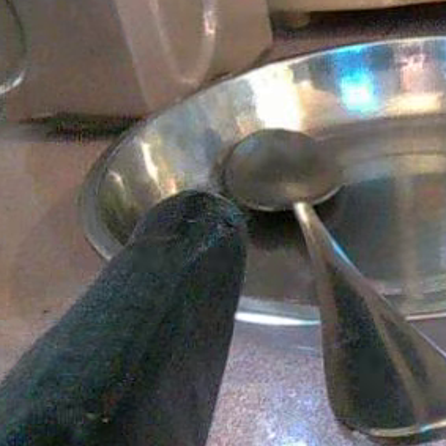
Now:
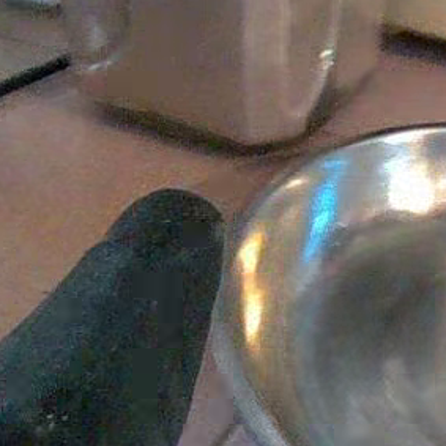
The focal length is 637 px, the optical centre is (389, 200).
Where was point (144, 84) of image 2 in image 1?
[51, 88]
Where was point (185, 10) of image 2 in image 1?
[63, 5]
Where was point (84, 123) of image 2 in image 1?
[12, 143]
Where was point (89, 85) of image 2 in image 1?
[10, 107]
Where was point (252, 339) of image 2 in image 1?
hidden
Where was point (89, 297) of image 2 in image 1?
on the gripper
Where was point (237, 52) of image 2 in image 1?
[116, 30]
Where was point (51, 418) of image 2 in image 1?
on the gripper
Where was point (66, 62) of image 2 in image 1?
out of view
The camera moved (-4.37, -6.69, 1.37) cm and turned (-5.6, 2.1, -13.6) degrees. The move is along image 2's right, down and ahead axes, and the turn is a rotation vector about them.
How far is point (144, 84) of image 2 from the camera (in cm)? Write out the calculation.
In image 1: (51, 88)
Lens distortion: small
With the camera's turn undone = (51, 88) rotated by (5.6, -2.1, 13.6) degrees = (56, -64)
Shift in y = -64 − 84 = -148 px
Pixels from centre = -64 − 200 = -264 px
Depth = (focal length × move down − pixels from centre × move ahead) / shift = (637 × (-6.69) − (-264) × 1.37) / (-148) = (-4261.53 − (-361.68)) / (-148) = -3899.85 / (-148) = 26.4 cm
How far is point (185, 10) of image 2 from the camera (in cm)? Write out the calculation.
In image 1: (63, 5)
Lens distortion: small
With the camera's turn undone = (63, 5) rotated by (5.6, -2.1, 13.6) degrees = (85, -149)
Shift in y = -149 − 10 = -159 px
Pixels from centre = -149 − 200 = -349 px
Depth = (focal length × move down − pixels from centre × move ahead) / shift = (637 × (-6.69) − (-349) × 1.37) / (-159) = (-4261.53 − (-478.13)) / (-159) = -3783.4 / (-159) = 23.8 cm
